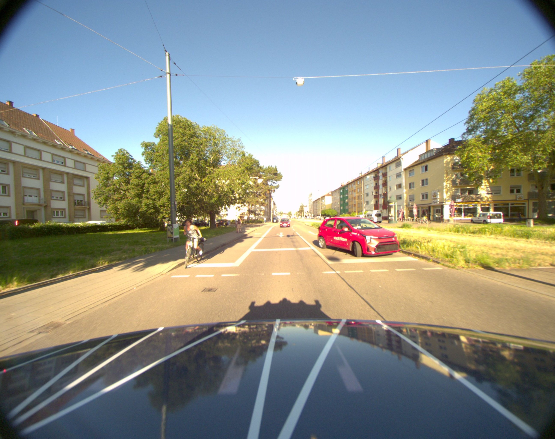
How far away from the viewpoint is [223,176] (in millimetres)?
19239

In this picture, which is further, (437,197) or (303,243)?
(437,197)

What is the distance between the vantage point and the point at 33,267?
6.68m

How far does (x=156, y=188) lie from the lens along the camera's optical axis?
78.4 ft

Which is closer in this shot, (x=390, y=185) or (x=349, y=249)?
(x=349, y=249)

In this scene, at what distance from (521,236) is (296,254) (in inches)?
480

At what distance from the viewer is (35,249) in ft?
35.5

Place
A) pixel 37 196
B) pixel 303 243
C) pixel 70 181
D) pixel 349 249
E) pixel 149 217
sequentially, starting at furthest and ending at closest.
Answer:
pixel 70 181 > pixel 37 196 > pixel 149 217 > pixel 303 243 > pixel 349 249

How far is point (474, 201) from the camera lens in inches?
1352

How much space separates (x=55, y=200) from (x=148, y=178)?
25689 mm

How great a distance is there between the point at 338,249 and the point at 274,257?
2750 mm

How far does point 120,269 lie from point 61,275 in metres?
1.31

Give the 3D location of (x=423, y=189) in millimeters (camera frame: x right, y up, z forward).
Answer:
(30557, 6821, 41111)

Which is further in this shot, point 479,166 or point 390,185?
point 390,185

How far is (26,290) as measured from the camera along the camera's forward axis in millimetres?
4596

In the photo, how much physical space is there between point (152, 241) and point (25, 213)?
109 feet

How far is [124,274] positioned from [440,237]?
15587 millimetres

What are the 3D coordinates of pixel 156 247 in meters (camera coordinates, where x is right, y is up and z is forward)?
(-6.91, -1.45, 11.01)

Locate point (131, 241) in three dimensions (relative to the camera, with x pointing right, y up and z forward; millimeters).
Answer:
(-10560, -1428, 14015)

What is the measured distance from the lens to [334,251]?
8.95 m

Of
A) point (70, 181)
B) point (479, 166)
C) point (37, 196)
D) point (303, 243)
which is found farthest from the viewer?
point (70, 181)

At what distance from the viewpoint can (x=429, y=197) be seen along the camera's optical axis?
39462 millimetres

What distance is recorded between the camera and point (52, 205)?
32.8 m
